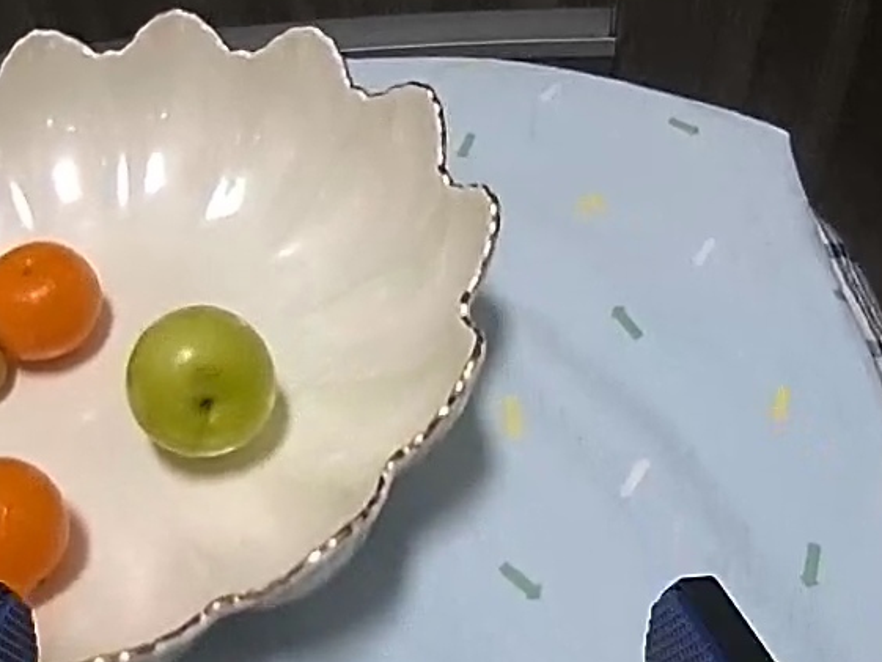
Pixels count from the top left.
After exchanging the two side halves of this picture, would the left half contain the part of the bowl seen at (x=208, y=173)?
Answer:
no
Does the right side of the frame lie nearer to the green apple than the left side does?
Answer:
no
